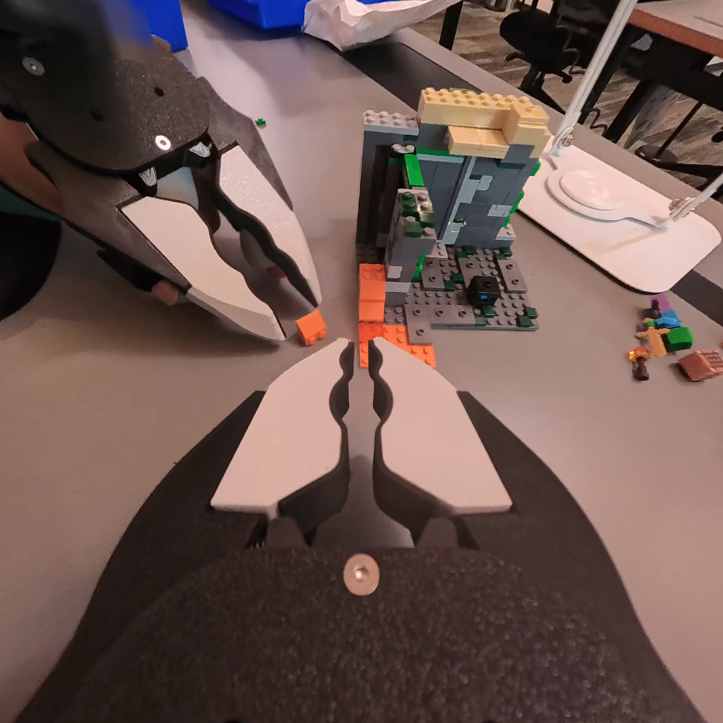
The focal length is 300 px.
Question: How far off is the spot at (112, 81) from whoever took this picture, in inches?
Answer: I'd say 5.0 in.

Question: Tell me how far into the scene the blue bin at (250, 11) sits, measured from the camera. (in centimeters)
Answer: About 43.7 cm from the camera.

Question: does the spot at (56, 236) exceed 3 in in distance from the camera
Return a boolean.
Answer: True

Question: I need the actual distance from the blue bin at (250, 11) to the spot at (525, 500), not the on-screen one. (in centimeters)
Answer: Looks like 67.8 cm.

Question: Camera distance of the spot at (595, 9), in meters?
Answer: Somewhere near 1.154 m.

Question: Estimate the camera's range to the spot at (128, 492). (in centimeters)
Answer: 14.4 cm or so.

